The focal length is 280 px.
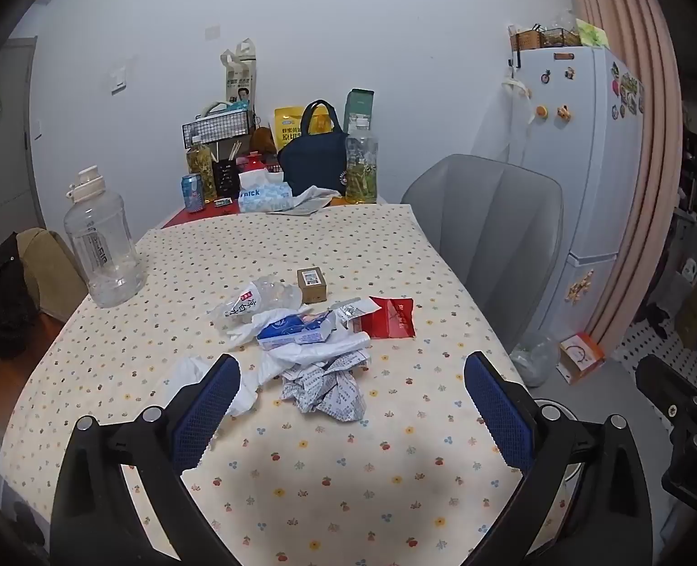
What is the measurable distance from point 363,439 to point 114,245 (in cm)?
44.6

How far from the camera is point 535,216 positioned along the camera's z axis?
1.702 ft

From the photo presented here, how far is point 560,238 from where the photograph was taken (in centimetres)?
46.4

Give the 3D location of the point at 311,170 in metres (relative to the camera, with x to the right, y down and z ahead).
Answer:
(-0.104, -0.314, 0.732)

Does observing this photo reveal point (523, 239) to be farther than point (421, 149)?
No

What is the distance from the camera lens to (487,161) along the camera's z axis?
0.666 m

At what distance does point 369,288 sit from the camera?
1.272ft

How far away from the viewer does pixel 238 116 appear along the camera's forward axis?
2.550 ft

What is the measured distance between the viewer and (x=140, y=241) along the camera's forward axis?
55.5cm

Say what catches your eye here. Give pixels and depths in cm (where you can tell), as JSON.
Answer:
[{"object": "blue-white tissue pack", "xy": [296, 332], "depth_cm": 26.2}, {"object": "dark bag", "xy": [317, 160], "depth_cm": 72.0}, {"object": "small brown box", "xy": [312, 284], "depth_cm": 34.6}, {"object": "patterned cloth", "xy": [305, 486], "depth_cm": 16.6}, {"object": "tissue box", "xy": [260, 196], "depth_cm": 64.0}, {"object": "large clear water jug", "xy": [104, 241]}]

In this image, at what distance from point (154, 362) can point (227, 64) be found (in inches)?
35.82

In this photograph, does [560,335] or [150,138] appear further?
[560,335]

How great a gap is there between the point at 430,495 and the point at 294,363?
0.154 m

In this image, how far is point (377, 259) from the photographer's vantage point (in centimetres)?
45.7

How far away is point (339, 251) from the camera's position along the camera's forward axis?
1.596 feet

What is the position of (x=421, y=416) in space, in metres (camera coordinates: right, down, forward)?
(0.064, 0.117, 0.219)

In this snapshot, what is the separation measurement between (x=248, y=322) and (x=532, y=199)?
0.640 m

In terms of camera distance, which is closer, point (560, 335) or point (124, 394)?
point (124, 394)
